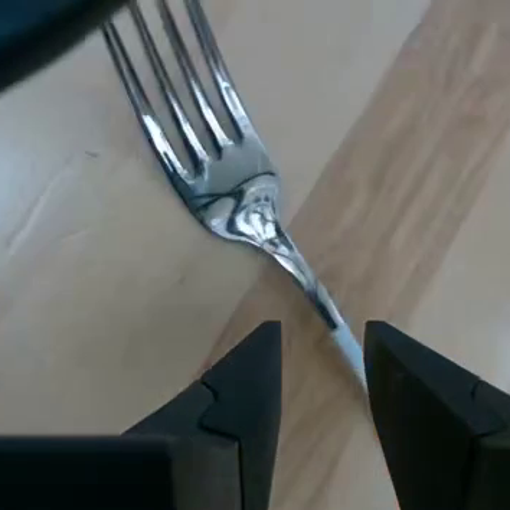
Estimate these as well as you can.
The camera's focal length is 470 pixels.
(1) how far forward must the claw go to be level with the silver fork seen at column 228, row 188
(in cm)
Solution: 3.3 cm more.
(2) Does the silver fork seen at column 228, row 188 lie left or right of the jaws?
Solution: Left for the silver fork seen at column 228, row 188.
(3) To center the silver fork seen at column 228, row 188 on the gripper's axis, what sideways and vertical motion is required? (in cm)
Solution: Move the gripper 2.6 cm left and 3.1 cm up.
